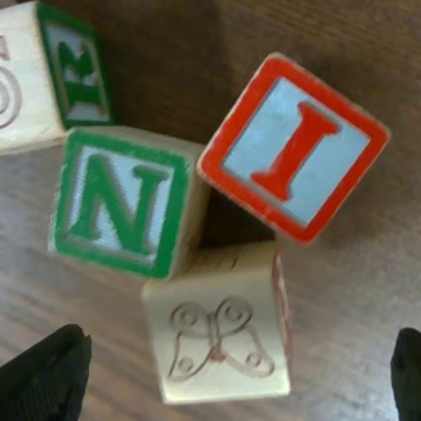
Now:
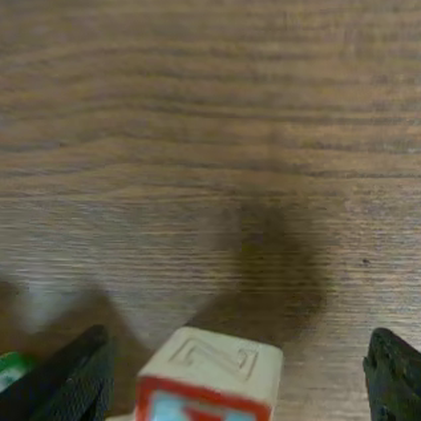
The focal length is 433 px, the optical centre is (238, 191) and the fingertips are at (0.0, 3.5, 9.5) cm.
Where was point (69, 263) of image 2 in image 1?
out of view
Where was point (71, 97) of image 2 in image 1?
out of view
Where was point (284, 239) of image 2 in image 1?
out of view
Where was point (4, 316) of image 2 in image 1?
out of view
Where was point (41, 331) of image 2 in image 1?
[131, 21]
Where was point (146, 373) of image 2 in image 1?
[275, 59]
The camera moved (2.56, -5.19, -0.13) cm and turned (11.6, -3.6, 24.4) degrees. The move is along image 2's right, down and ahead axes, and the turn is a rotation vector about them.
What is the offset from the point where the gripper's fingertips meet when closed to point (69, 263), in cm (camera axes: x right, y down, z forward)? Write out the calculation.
Same point in image 1: out of view, so can't triangulate
Estimated depth ≈ 13.1 cm
Right of the camera = (x - centre x) × depth / focal length = (69 - 238) × 13.1 / 433 = -5.1 cm
Down from the camera = (y - centre y) × depth / focal length = (263 - 191) × 13.1 / 433 = 2.2 cm
Offset = (right, down, depth) - fingertips = (-5.1, 2.2, 13.1) - (0.0, 3.5, 9.5) = (-5.1, -1.3, 3.6) cm
Between the fingers? no
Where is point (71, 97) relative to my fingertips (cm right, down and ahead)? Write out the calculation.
Same point in image 1: out of view, so can't triangulate
Estimated depth ≈ 13.0 cm
Right of the camera = (x - centre x) × depth / focal length = (71 - 238) × 13.0 / 433 = -5.0 cm
Down from the camera = (y - centre y) × depth / focal length = (97 - 191) × 13.0 / 433 = -2.8 cm
Offset = (right, down, depth) - fingertips = (-5.0, -2.8, 13.0) - (0.0, 3.5, 9.5) = (-5.0, -6.3, 3.5) cm
Between the fingers? no
